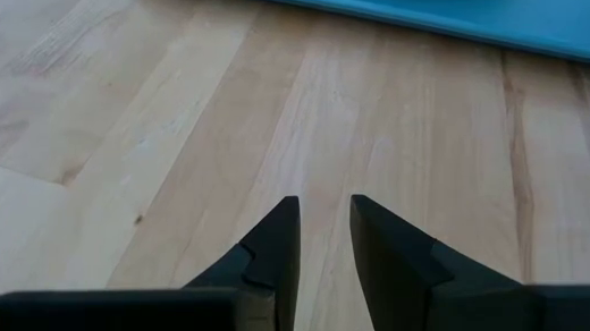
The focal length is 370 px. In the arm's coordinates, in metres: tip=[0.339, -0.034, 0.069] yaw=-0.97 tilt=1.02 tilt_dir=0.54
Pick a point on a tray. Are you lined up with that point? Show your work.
Tray: pixel (561, 8)
Spot straight below the gripper: (294, 288)
Gap right in the picture ≈ 0.229 m
Gap up in the picture ≈ 0.228 m
Picture right, in the arm's axes = (cos(yaw), sin(yaw)) = (cos(-0.97), sin(-0.97)) = (0.565, -0.825)
Picture up, in the arm's axes = (-sin(yaw), cos(yaw)) = (0.825, 0.565)
Move = gap right · picture right + gap up · picture up = 0.229 · (0.565, -0.825) + 0.228 · (0.825, 0.565) = (0.317, -0.060) m
Target = tip + move = (0.339, -0.034) + (0.317, -0.060) = (0.656, -0.094) m
Length of the move = √(0.317² + (-0.060)²) = 0.323 m
Lined up (within 0.02 m)? 0.323 ≥ 0.02, so no
